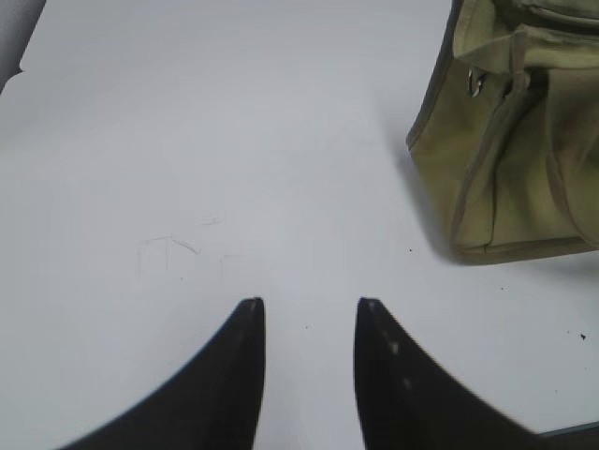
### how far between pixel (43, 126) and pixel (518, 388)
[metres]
roughly 0.568 m

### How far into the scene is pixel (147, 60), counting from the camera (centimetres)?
roughly 66.2 cm

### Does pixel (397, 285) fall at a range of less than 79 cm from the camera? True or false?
true

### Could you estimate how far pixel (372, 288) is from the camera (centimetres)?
roughly 38.8 cm

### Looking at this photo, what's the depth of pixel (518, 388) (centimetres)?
roughly 32.8 cm

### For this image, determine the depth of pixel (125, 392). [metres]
roughly 0.334 m

